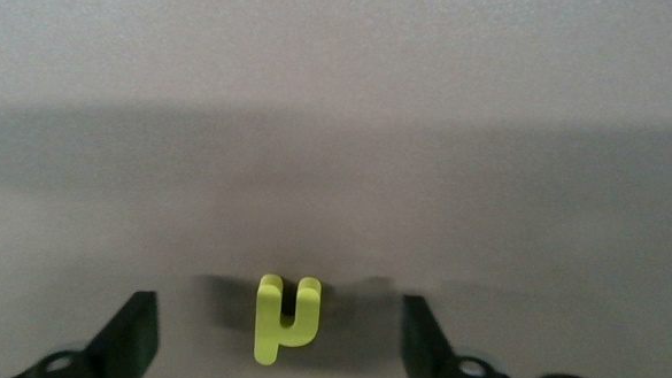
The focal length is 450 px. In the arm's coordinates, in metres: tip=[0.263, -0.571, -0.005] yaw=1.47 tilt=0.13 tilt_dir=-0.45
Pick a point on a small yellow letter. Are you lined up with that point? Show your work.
Small yellow letter: pixel (277, 329)
Going straight down, the gripper lands at: (280, 319)
Offset right in the picture ≈ -0.001 m
Offset up in the picture ≈ -0.002 m
Picture right, in the arm's axes = (cos(yaw), sin(yaw)) = (cos(1.47), sin(1.47)) = (0.101, 0.995)
Picture up, in the arm's axes = (-sin(yaw), cos(yaw)) = (-0.995, 0.101)
Move = offset right · picture right + offset up · picture up = -0.001 · (0.101, 0.995) + (-0.002) · (-0.995, 0.101) = (0.002, -0.001) m
Goal = tip + move = (0.263, -0.571) + (0.002, -0.001) = (0.265, -0.572) m
Distance to move = √(0.002² + (-0.001)²) = 0.002 m
Lined up (within 0.02 m)? 0.002 < 0.02, so yes
